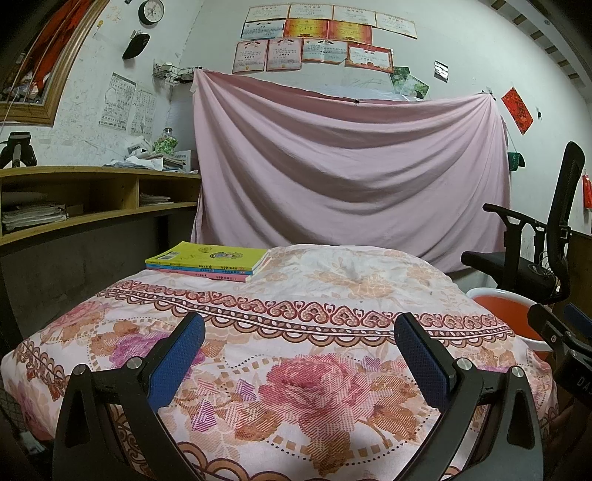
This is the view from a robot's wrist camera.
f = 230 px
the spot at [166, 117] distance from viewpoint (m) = 1.073
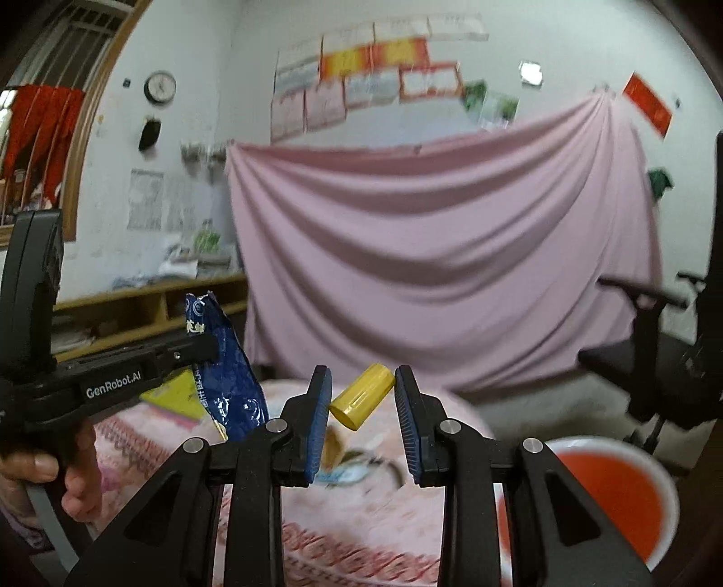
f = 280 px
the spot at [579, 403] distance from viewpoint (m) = 0.902
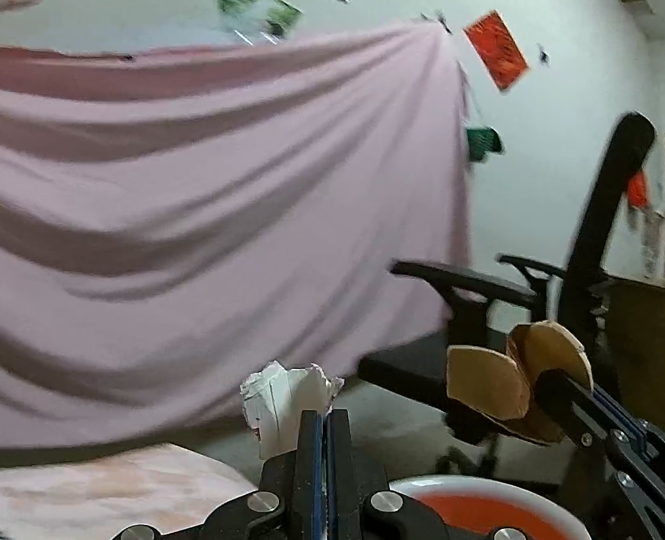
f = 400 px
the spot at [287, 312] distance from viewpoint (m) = 1.048
